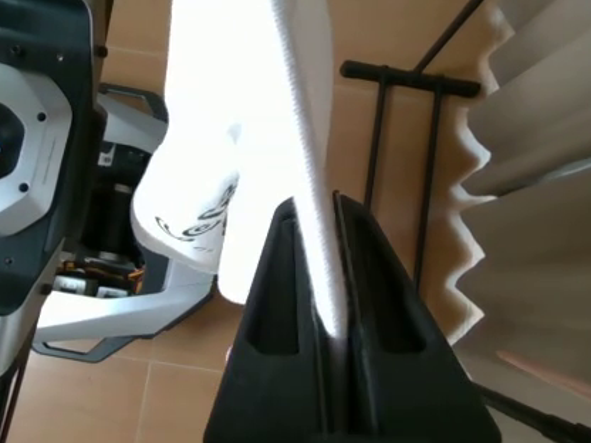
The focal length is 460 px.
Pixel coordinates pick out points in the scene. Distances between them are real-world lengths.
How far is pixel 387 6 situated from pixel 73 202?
3.844 feet

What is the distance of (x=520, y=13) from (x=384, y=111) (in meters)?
0.41

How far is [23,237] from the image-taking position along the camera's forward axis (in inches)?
14.74

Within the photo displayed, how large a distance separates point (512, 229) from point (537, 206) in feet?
0.36

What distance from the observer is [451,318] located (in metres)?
1.25

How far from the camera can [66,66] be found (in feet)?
1.27

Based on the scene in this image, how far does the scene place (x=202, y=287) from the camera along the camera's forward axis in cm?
94.6

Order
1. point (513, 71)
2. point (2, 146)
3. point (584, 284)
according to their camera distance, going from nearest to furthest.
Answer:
point (2, 146) → point (584, 284) → point (513, 71)

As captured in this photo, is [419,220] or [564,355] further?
[419,220]

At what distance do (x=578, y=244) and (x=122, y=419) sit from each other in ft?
3.71

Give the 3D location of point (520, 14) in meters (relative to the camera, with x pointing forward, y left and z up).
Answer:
(1.171, -0.570, 0.524)

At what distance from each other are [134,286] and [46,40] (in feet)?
2.36

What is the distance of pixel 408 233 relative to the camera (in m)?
1.25

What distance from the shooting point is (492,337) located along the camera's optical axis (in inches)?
43.06

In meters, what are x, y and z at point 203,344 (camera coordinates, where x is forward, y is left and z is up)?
(1.202, 0.243, -0.324)

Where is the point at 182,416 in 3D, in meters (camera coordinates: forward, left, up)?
(1.181, 0.296, -0.510)

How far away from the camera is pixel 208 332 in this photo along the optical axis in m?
1.21

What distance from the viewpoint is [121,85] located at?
118.7cm

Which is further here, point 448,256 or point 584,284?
point 448,256

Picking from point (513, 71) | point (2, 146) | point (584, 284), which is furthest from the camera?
point (513, 71)

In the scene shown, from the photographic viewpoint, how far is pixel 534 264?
1.01 metres

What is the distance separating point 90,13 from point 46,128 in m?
0.10
